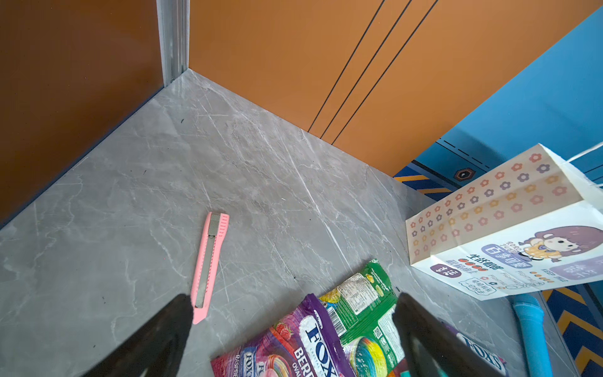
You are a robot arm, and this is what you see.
> Gripper needs to face the purple packet at (298, 348). What's the shift across and up/down, in millimeters?
8 right; 200 down
> Which lies nearer to the arm's fingertips, the bag at (509, 236) or the pink utility knife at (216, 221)?
pink utility knife
> Robot self-check: advance 49 mm in gripper direction; still short of the purple packet at (298, 348)?
yes
